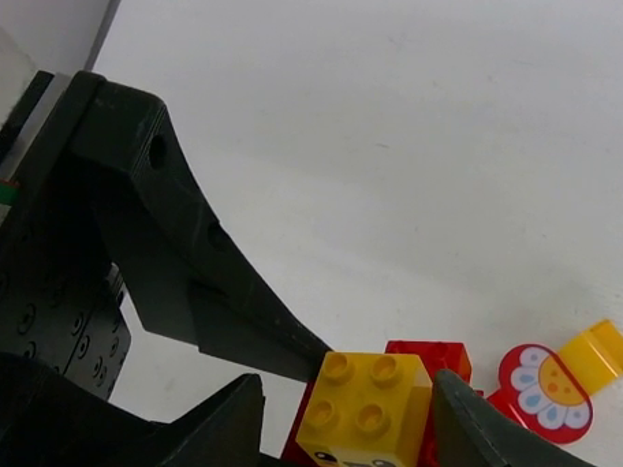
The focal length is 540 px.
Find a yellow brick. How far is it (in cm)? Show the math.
Location: (365, 417)
Edges: (309, 401), (425, 420)
Apparent span = √((425 − 309)² + (420 − 401)²) = 118 px
True span ≈ 3.4 cm
Depth = focal length × true span / apparent span = 540 × 3.4 / 118 = 15.6 cm
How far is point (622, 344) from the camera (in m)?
0.309
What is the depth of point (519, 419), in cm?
31.0
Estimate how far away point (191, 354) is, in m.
0.485
